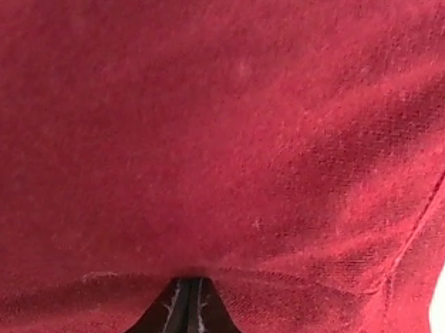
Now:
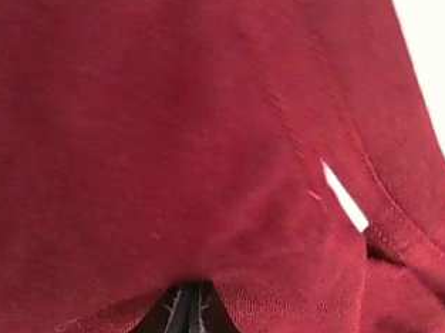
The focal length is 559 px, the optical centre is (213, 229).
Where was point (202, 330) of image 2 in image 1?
on the gripper
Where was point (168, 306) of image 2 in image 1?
on the gripper
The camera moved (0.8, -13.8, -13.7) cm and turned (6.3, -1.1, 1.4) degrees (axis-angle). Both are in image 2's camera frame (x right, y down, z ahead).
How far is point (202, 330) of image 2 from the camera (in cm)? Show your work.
Match in image 1: it moves with the camera, so can't triangulate
Depth by eye ~ 10.3 cm
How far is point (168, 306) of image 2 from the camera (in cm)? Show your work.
Match in image 1: it moves with the camera, so can't triangulate
Depth by eye ~ 11.7 cm
